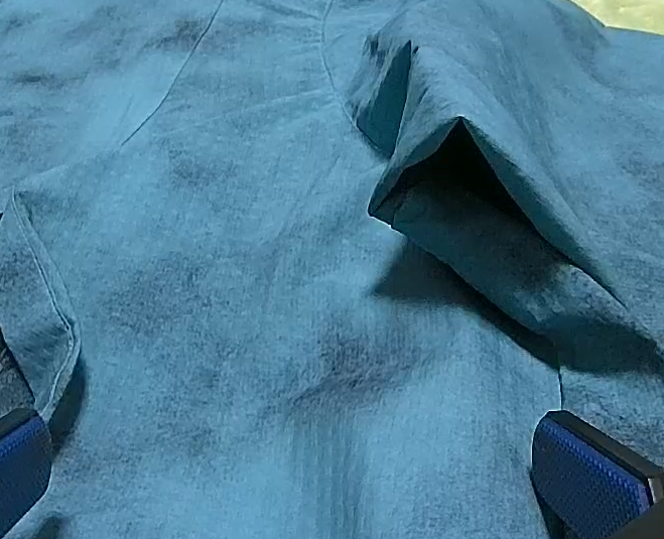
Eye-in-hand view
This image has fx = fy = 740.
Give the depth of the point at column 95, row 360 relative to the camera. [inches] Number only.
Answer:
8.7
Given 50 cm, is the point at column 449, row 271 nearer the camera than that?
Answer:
Yep.
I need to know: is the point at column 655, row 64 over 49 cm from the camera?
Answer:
Nope.
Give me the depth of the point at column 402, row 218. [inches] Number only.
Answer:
9.1
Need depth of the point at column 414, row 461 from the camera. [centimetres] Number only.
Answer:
19.0
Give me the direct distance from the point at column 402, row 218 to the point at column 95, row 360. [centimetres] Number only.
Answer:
10.5
